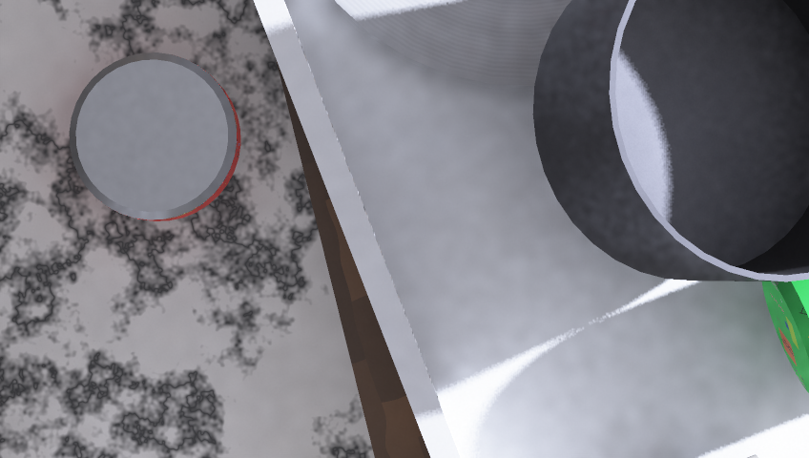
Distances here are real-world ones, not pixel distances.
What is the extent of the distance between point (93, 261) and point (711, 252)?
31.9 centimetres

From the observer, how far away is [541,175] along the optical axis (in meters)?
1.09

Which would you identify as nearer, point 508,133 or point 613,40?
point 613,40

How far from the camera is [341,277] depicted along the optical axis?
3.573ft

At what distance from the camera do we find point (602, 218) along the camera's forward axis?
983mm

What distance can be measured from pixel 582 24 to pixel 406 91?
0.459ft

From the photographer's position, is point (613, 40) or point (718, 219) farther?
point (718, 219)

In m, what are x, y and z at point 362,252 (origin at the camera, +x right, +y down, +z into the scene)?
(-0.021, 0.011, 1.014)

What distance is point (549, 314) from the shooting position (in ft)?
3.56

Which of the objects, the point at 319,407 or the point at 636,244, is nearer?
the point at 636,244

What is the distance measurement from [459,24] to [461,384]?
0.19 metres

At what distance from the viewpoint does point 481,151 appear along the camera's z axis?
3.568 feet

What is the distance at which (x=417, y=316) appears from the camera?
1086 mm

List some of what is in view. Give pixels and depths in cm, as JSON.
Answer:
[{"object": "can", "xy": [155, 136], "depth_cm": 105.6}]

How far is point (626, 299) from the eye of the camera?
3.563 feet

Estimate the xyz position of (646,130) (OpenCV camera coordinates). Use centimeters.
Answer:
(11.9, -4.9, 102.9)

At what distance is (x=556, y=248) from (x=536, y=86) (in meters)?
0.11

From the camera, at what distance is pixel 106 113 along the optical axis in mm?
1057
